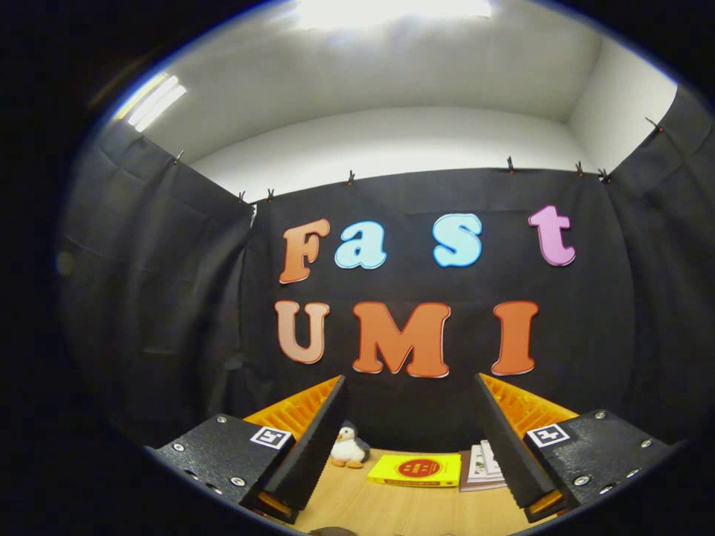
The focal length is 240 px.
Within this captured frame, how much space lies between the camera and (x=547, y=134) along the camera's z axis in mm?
1269

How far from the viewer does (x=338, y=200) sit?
1186mm

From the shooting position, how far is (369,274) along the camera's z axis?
962 mm

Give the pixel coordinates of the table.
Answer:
(404, 505)

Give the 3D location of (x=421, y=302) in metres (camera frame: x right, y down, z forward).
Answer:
(0.223, 0.140, 0.826)

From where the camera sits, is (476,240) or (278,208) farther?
(278,208)

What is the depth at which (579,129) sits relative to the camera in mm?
1130

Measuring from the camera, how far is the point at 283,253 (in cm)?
124.8

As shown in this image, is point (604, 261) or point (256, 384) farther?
point (256, 384)

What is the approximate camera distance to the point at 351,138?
5.754 ft

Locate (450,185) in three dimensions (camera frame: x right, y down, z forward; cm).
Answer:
(37.4, -40.7, 92.6)

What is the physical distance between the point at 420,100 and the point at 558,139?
4.163 feet

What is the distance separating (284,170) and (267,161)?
0.369m

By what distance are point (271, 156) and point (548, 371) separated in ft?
8.633

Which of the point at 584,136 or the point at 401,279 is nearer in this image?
the point at 401,279

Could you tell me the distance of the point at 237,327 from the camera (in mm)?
1200

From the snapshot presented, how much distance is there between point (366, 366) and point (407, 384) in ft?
0.567

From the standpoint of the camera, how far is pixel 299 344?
1.033m
